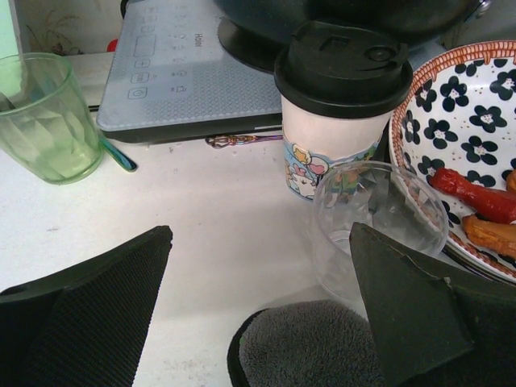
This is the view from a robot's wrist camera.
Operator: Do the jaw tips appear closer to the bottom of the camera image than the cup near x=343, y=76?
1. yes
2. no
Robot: 1
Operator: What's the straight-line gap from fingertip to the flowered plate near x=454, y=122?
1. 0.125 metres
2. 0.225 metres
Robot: 2
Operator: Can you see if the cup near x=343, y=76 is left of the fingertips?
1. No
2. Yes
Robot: 1
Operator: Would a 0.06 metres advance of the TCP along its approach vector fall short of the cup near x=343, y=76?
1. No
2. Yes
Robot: 2
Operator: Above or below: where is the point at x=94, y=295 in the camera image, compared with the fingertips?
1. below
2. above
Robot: 1
